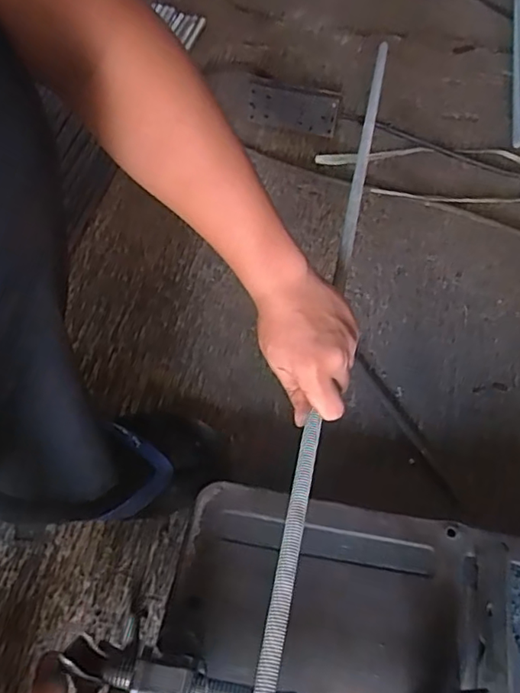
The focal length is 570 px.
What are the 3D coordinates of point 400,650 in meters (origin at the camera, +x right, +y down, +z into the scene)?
(0.108, 0.234, 0.437)

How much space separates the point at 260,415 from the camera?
2.019ft

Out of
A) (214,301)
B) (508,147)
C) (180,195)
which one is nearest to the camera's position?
(180,195)

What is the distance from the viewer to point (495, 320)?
68.3 centimetres

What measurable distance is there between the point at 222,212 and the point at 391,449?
325mm

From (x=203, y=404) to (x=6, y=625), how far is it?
0.871 ft

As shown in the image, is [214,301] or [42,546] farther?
[214,301]

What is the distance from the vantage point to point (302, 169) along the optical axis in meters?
0.819

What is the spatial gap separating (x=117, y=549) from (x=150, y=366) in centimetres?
20.1

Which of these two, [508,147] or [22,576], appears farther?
[508,147]

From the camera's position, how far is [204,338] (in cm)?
67.1

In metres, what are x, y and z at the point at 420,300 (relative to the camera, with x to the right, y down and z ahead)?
(0.199, -0.057, 0.702)

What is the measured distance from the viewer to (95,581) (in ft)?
1.738

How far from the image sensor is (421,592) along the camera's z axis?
46.1 centimetres

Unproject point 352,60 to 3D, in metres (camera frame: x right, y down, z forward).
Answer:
(0.157, -0.485, 0.963)

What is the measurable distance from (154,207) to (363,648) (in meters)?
0.577

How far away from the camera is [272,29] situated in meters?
1.020

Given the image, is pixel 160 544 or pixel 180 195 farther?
pixel 160 544

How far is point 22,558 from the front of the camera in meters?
0.543

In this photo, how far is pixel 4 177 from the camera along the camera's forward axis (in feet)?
0.720

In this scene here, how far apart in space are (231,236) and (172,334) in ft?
0.961

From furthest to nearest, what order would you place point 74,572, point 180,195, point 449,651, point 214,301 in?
point 214,301
point 74,572
point 449,651
point 180,195

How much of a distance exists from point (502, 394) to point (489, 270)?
174 mm
